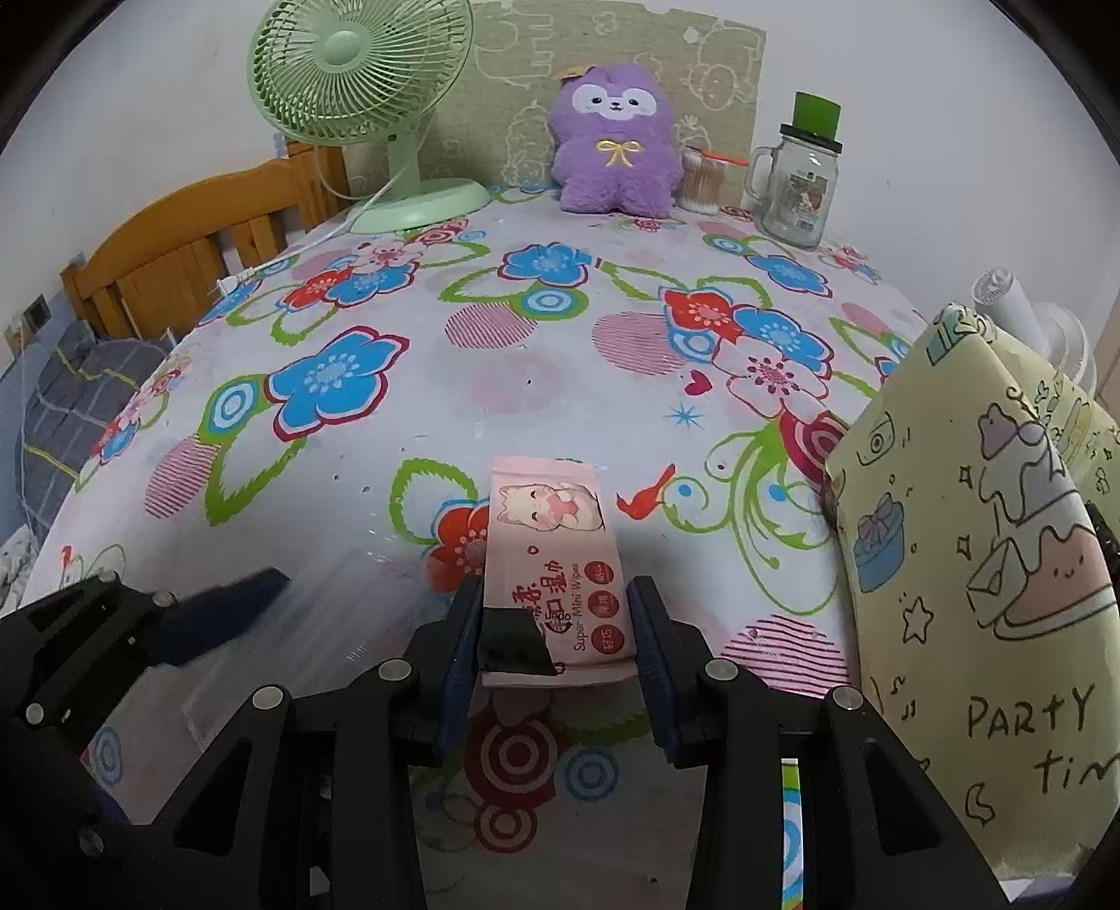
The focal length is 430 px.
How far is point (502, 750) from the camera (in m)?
0.105
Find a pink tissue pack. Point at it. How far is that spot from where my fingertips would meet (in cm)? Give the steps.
Where the fingertips would meet: pixel (560, 598), depth ≈ 12.9 cm
Pink tissue pack: pixel (554, 563), depth ≈ 12.0 cm
Ahead = object depth - fingertip depth = 12.0 - 12.9 = -0.9 cm
Right of the fingertips ≈ -0.2 cm
Down from the fingertips ≈ -1.3 cm
Total distance = sqrt(ahead^2 + right^2 + down^2) = sqrt((-0.9)^2 + (-0.2)^2 + (-1.3)^2) = 1.6 cm
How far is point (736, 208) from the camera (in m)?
0.458
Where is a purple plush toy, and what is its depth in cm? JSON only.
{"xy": [612, 118], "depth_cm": 32.6}
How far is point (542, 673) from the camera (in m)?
0.098
